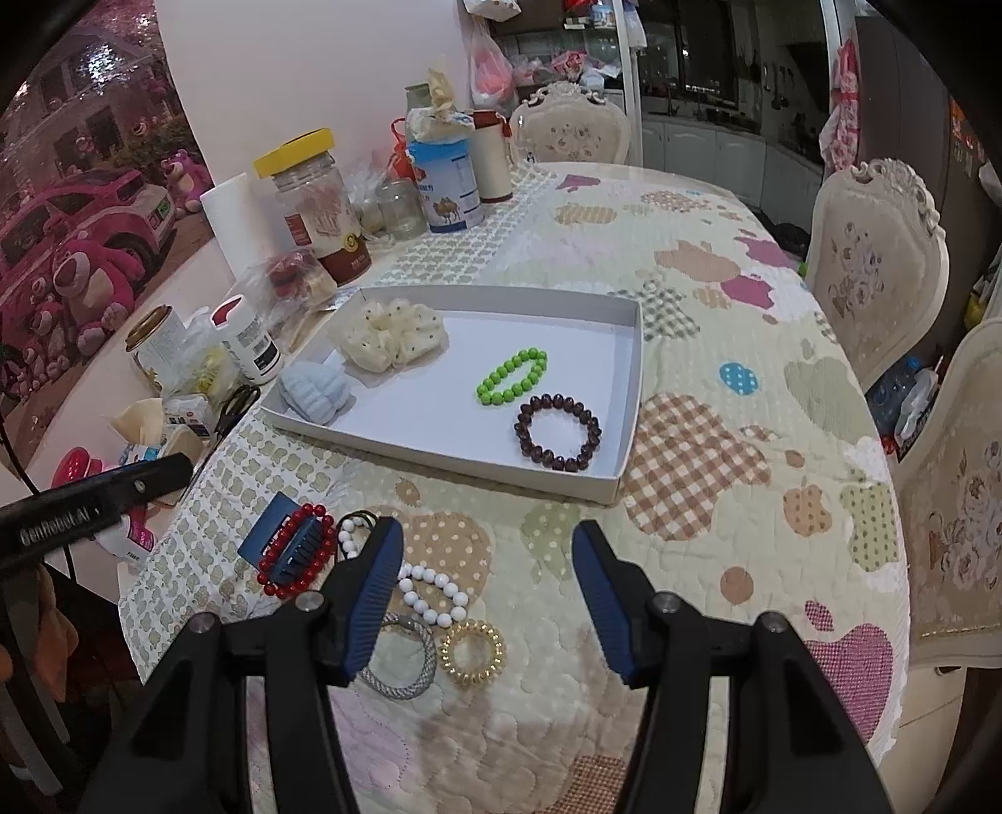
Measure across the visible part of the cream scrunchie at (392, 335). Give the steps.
Actual size: about 10.6 cm
Edges: (340, 347), (442, 318)
Apparent size = sqrt((442 - 340)^2 + (347 - 318)^2) = 106 px
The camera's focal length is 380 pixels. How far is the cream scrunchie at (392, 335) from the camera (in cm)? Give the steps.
Distance from the camera = focal length * actual size / apparent size = 380 * 10.6 / 106 = 38.0 cm
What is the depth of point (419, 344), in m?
0.361
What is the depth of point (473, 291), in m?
0.401
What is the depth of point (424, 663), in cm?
20.1
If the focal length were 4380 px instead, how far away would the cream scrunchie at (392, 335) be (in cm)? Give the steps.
Distance from the camera = focal length * actual size / apparent size = 4380 * 10.6 / 106 = 438.0 cm
